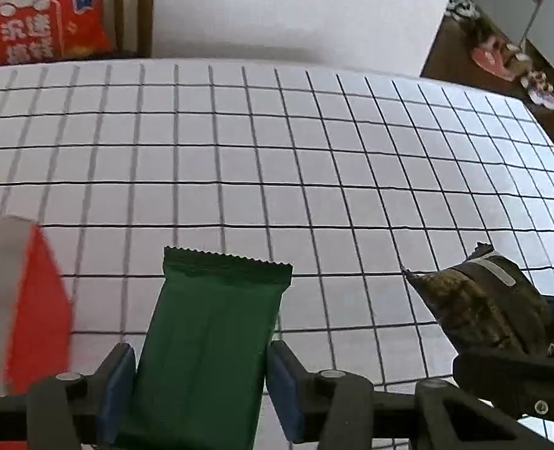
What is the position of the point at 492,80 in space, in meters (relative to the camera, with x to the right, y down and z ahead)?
(1.132, -0.735, 2.141)

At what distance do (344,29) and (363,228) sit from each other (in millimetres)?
958

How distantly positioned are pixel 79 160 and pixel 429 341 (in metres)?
0.338

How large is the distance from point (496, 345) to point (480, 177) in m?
0.380

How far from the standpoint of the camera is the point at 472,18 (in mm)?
2407

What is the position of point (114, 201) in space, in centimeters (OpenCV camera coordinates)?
(-13.5, -2.0, 37.3)

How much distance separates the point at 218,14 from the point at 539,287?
38.70 inches

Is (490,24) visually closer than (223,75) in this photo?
No

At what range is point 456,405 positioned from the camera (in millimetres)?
86

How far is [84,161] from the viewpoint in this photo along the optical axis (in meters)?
0.392

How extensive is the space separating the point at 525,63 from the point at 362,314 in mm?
2403

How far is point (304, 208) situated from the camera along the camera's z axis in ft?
1.334

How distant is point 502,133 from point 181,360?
21.45 inches

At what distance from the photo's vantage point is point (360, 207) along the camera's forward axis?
1.379 feet

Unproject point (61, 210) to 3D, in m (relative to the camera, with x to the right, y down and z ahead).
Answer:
(-0.177, -0.013, 0.357)

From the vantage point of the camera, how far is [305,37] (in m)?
1.195

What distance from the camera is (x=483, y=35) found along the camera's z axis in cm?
234.7

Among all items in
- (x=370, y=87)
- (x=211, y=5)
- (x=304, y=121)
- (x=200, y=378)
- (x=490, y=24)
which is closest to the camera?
(x=200, y=378)

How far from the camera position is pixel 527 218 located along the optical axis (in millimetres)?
463

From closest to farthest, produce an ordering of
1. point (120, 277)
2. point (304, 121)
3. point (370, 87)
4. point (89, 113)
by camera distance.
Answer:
1. point (120, 277)
2. point (89, 113)
3. point (304, 121)
4. point (370, 87)

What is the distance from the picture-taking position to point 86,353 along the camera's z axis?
293 mm

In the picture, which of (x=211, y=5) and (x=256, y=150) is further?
(x=211, y=5)

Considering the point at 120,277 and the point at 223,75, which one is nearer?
the point at 120,277
